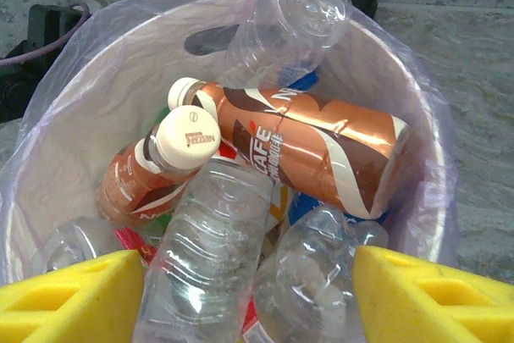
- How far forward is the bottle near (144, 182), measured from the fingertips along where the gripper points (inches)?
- The fingertips would draw even with the bottle near (144, 182) after a forward move of 4.1 in.
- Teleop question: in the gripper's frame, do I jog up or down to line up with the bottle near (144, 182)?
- In the gripper's own frame, the vertical direction toward the bottle near (144, 182) is down.
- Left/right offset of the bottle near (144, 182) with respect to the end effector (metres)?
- The arm's lateral step to align the jaws with the bottle near (144, 182) is 0.062 m left.
